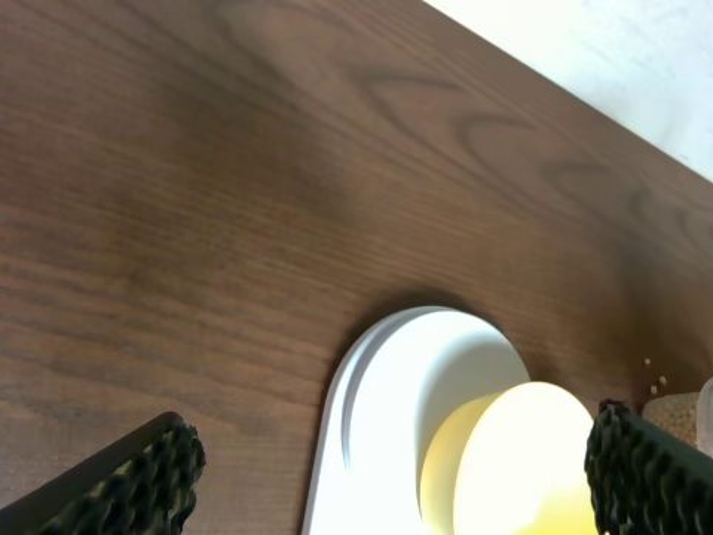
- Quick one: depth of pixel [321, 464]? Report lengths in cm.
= 26.0
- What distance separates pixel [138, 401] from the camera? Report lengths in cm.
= 24.1
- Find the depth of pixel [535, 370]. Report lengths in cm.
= 37.4
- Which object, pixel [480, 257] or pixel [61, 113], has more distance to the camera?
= pixel [480, 257]
